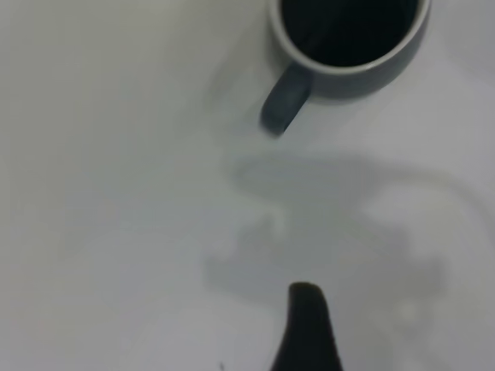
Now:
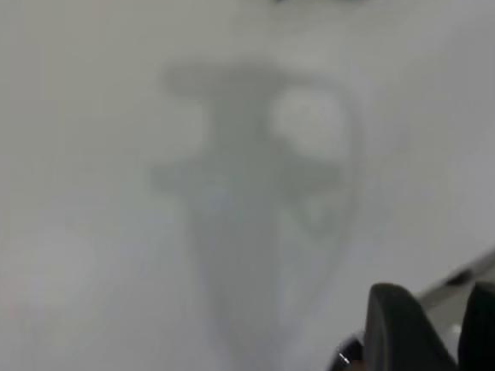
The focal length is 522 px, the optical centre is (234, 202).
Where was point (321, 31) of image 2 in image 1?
out of view
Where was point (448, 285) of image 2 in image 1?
out of view
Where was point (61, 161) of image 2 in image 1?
[256, 140]
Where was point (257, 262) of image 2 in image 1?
out of view
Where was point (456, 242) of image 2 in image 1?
out of view
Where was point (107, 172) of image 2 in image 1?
[315, 145]
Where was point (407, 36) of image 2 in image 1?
out of view
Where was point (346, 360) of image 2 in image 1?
out of view
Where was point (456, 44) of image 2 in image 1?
out of view
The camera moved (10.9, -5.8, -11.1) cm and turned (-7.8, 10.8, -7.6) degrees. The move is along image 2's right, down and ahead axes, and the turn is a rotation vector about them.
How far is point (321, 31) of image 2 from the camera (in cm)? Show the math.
Same point in image 1: out of view, so can't triangulate
Depth ≈ 43.7 cm
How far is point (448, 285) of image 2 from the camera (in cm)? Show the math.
Same point in image 1: out of view, so can't triangulate
Depth ≈ 48.2 cm
